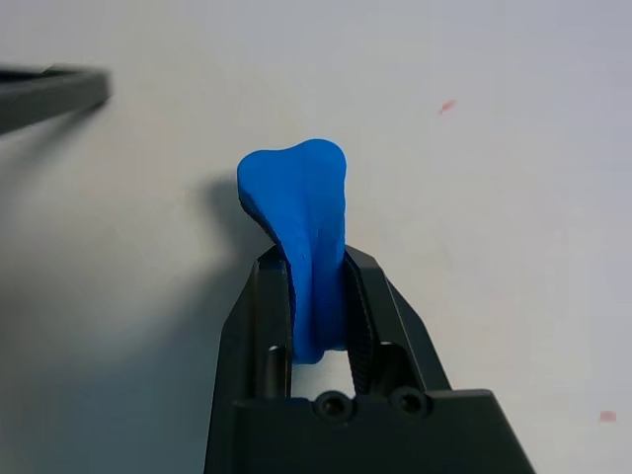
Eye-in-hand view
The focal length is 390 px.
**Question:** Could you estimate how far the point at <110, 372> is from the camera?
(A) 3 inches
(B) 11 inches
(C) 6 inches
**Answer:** (C)

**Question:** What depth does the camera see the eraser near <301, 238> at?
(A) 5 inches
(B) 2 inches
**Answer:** (A)

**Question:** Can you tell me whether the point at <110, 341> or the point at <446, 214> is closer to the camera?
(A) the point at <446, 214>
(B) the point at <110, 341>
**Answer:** (B)

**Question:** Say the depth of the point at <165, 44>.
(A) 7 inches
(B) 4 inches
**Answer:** (A)

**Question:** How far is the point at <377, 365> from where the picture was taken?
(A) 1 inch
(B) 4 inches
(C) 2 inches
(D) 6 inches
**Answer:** (B)

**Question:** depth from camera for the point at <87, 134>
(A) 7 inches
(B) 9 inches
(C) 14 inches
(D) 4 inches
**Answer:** (A)

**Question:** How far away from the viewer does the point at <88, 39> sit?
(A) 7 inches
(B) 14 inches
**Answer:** (A)

